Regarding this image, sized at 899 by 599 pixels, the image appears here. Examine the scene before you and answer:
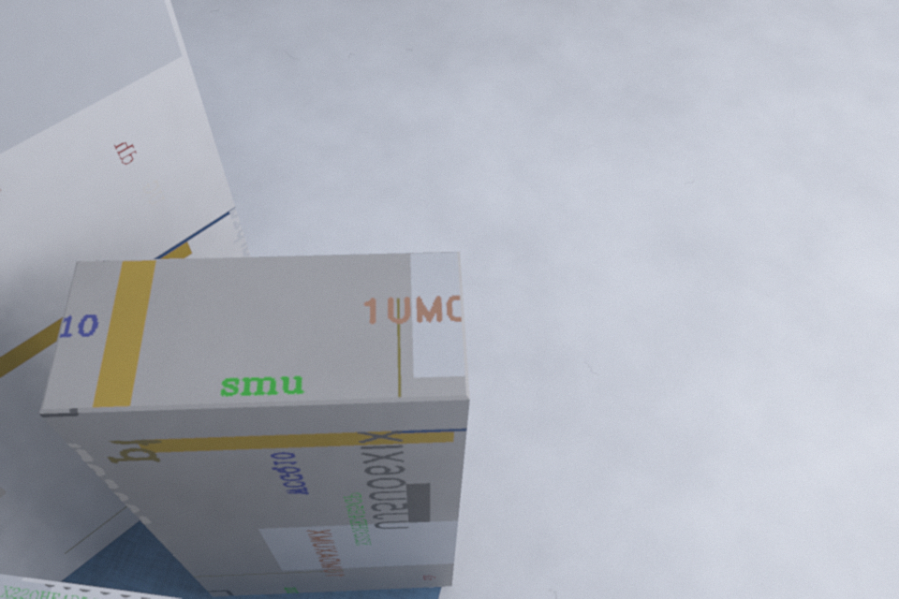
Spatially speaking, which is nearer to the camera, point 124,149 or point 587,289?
point 124,149

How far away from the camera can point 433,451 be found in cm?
21.2

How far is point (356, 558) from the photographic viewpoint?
293mm

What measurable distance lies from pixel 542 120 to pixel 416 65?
3.46 inches

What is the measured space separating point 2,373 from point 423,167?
269 millimetres

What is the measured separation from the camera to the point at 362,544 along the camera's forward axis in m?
0.28

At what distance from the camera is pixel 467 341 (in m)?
0.40

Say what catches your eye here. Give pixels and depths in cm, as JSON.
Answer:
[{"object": "box", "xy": [274, 413], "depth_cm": 18.8}]

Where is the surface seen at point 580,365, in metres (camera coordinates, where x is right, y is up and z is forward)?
(0.063, -0.032, 0.392)

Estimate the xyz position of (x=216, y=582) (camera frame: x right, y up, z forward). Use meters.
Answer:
(-0.089, -0.108, 0.312)

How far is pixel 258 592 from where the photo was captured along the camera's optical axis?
328 mm

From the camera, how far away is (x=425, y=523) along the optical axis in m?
0.26

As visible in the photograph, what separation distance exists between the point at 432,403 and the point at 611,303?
241 mm

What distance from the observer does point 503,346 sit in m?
0.40

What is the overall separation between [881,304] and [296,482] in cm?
32.6

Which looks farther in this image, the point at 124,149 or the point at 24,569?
the point at 24,569

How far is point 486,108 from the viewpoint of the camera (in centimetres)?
48.4

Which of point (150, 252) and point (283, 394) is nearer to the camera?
point (283, 394)
